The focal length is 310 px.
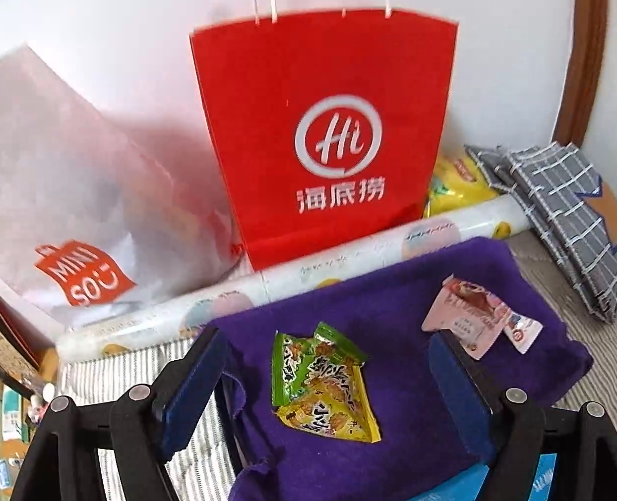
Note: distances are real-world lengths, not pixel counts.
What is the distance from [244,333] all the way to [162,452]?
232mm

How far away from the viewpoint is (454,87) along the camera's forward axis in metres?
0.373

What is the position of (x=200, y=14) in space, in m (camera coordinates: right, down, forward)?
(-0.119, -0.247, 0.235)

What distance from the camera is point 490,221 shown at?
34.1 cm

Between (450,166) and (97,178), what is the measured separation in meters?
0.443

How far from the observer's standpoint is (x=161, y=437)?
0.060 metres

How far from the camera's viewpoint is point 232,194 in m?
0.283

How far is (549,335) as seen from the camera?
0.232 metres

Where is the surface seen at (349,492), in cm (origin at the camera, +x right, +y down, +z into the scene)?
(3.0, 19.5, 18.6)

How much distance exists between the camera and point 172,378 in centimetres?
7.7

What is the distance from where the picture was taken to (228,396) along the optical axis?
0.782 ft

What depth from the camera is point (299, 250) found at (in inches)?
13.88

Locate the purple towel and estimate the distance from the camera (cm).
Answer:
(421, 469), 19.2 cm

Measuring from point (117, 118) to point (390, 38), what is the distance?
0.999ft

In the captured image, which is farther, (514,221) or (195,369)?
(514,221)

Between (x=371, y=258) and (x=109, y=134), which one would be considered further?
(x=371, y=258)

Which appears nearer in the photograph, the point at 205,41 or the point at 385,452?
the point at 205,41

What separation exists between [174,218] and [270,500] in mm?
266

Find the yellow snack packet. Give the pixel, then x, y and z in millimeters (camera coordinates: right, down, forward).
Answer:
(334, 404), at (18, 113, 203)

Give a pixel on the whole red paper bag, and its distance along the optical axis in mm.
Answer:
(327, 135), 262 mm

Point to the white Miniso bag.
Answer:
(53, 200)

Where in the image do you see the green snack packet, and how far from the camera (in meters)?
[306, 354], 0.234 meters
